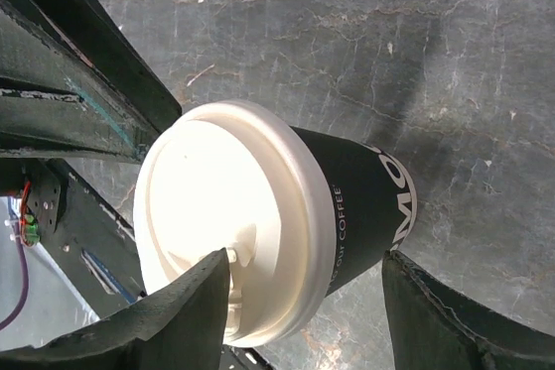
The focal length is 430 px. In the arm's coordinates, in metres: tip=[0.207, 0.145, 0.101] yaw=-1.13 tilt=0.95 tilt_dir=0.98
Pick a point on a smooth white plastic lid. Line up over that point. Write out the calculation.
Smooth white plastic lid: pixel (233, 193)
Going straight down, the gripper lands at: (307, 258)
Offset right in the picture ≈ -0.013 m
Offset up in the picture ≈ 0.024 m
Picture right, in the arm's axes = (cos(yaw), sin(yaw)) = (cos(-1.13), sin(-1.13)) = (0.427, -0.904)
Picture up, in the arm's axes = (-sin(yaw), cos(yaw)) = (0.904, 0.427)
Move = offset right · picture right + offset up · picture up = -0.013 · (0.427, -0.904) + 0.024 · (0.904, 0.427) = (0.016, 0.022) m
Goal = tip + move = (0.207, 0.145) + (0.016, 0.022) = (0.223, 0.167) m
Distance to move = √(0.016² + 0.022²) = 0.027 m
Lined up already (within 0.02 m)? 0.027 ≥ 0.02, so no
